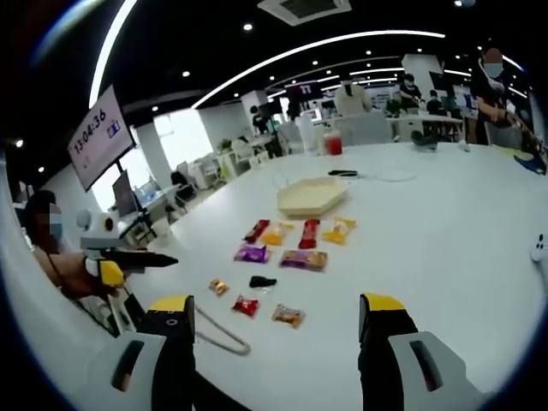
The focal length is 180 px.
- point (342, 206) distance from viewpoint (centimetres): 44.5
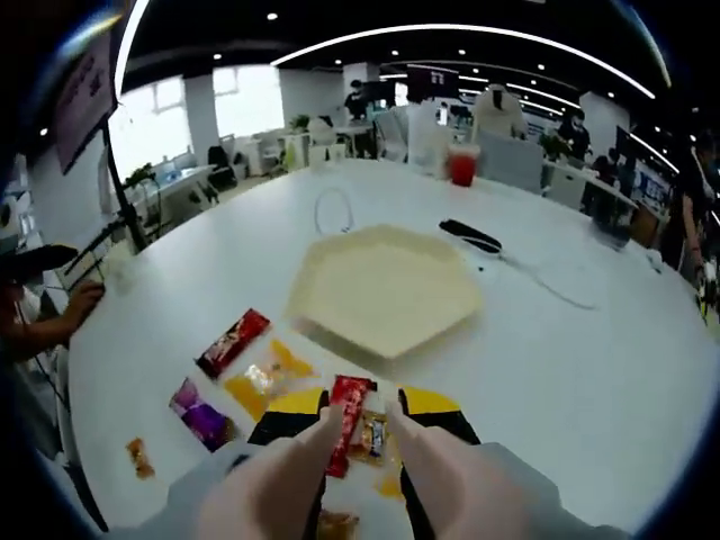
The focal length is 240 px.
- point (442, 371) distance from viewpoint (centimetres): 19.7
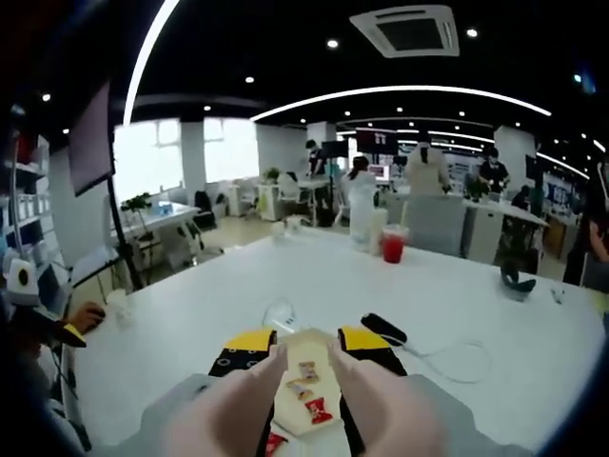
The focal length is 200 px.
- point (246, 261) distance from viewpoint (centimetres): 74.9
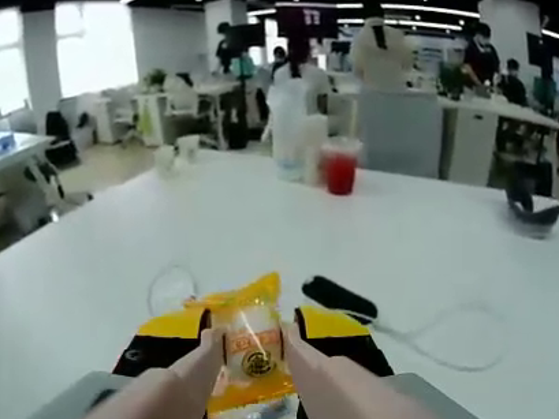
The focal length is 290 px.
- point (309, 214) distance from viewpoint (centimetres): 61.8
